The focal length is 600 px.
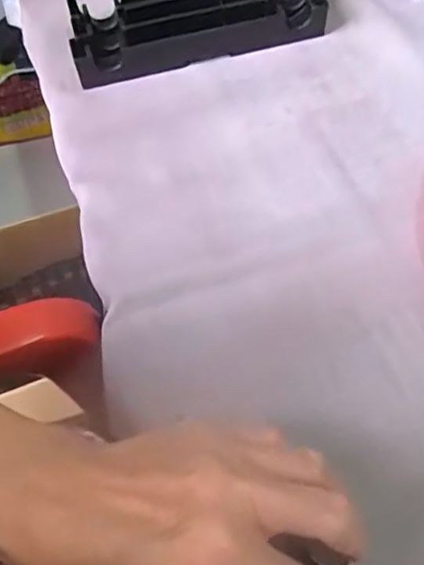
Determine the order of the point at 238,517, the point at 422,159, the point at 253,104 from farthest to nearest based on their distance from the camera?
the point at 253,104
the point at 422,159
the point at 238,517

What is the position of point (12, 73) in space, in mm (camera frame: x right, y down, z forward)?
(-348, -365, 1059)

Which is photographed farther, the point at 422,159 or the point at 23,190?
the point at 23,190

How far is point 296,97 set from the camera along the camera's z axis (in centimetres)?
44.3

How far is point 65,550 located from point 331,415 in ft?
0.49

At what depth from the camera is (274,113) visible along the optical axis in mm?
436

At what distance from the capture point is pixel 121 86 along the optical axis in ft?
1.51

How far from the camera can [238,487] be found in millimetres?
226

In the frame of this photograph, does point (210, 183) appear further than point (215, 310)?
Yes

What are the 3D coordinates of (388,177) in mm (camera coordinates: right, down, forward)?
(118, -70, 395)

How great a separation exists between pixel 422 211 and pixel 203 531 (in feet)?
0.81

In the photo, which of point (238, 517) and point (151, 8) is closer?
point (238, 517)

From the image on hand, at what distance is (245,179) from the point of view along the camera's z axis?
40.3 cm

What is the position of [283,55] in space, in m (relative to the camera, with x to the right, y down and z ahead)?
(0.057, -0.181, 0.471)

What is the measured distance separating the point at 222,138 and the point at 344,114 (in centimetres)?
9.3

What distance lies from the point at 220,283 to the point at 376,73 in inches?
8.73

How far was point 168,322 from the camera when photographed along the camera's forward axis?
0.35m

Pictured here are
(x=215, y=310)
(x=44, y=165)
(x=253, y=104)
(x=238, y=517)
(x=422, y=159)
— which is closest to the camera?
(x=238, y=517)

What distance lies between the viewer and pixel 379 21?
1.598 ft

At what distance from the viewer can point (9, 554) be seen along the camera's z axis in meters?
0.23

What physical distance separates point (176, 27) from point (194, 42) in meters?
0.02

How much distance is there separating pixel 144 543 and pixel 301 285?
18.5 cm

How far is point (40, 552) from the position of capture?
0.760ft
